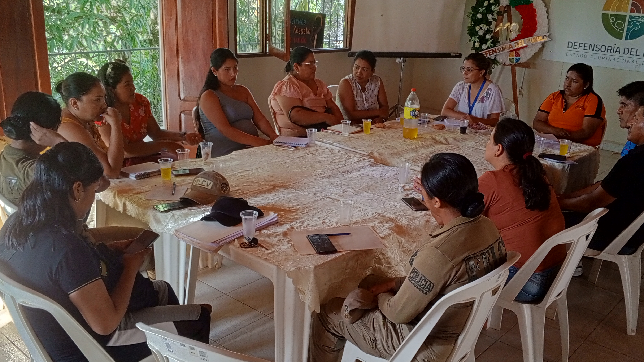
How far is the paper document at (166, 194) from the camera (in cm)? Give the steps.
Edges: (145, 198), (189, 185)
Physical span across the view ~ 18.5 cm
Apparent span = sqrt((189 - 145)**2 + (198 - 185)**2) = 46 px
Focal length ~ 560 px
Depth = focal length * physical span / apparent span = 560 * 18.5 / 46 = 225.2 cm
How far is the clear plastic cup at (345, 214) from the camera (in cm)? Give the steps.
Edges: (347, 200), (343, 225)
Physical span across the view ~ 9.4 cm
Apparent span = sqrt((347 - 343)**2 + (225 - 200)**2) = 25 px
Depth = focal length * physical span / apparent span = 560 * 9.4 / 25 = 210.6 cm
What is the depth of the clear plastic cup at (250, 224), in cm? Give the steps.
Edges: (249, 210), (245, 237)
Physical span across the view ~ 9.5 cm
Apparent span = sqrt((249 - 245)**2 + (237 - 210)**2) = 27 px
Depth = focal length * physical span / apparent span = 560 * 9.5 / 27 = 197.0 cm
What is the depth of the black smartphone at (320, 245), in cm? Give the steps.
Edges: (306, 236), (337, 251)
Physical span across the view ~ 11.3 cm
Apparent span = sqrt((337 - 306)**2 + (251 - 236)**2) = 34 px
Depth = focal length * physical span / apparent span = 560 * 11.3 / 34 = 186.1 cm
